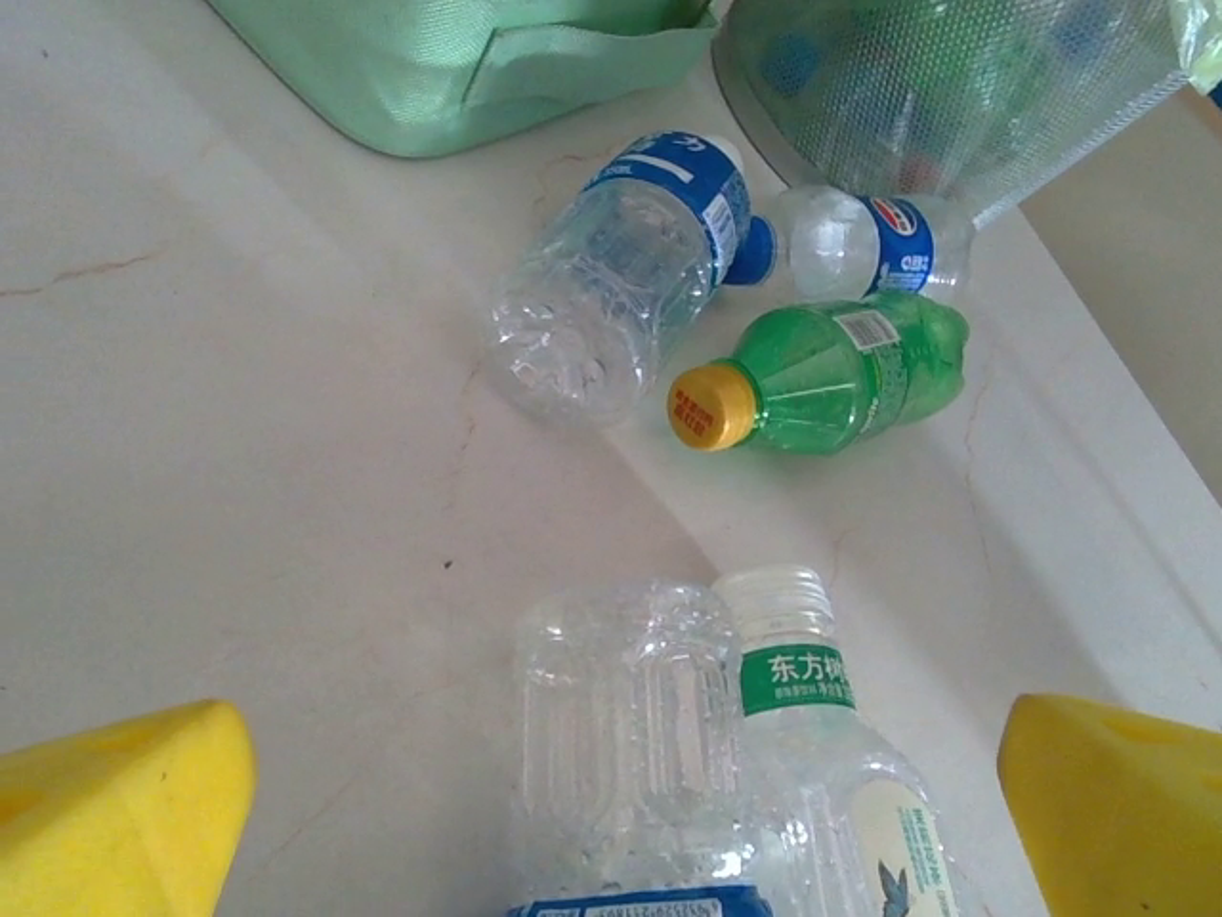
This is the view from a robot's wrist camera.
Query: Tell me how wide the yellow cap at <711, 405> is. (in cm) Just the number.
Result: 3
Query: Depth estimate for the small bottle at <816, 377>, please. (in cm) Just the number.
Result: 27
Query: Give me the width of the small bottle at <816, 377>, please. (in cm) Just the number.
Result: 6
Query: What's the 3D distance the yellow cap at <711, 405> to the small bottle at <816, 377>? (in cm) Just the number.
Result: 4
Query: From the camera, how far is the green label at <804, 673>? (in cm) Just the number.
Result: 22
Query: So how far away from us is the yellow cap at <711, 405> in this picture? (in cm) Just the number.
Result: 26
